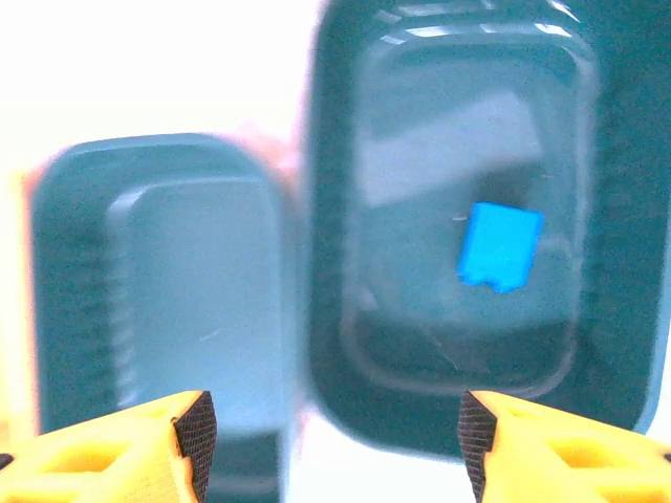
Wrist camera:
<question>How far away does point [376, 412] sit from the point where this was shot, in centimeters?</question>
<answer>Around 23.0 cm.</answer>
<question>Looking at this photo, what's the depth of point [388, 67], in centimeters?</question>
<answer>24.7 cm.</answer>
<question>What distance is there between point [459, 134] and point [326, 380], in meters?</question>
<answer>~0.162 m</answer>
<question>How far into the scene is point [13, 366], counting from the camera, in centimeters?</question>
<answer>Maybe 32.8 cm.</answer>
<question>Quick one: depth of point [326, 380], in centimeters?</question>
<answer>It's about 22.2 cm away.</answer>
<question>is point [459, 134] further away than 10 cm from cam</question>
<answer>Yep</answer>
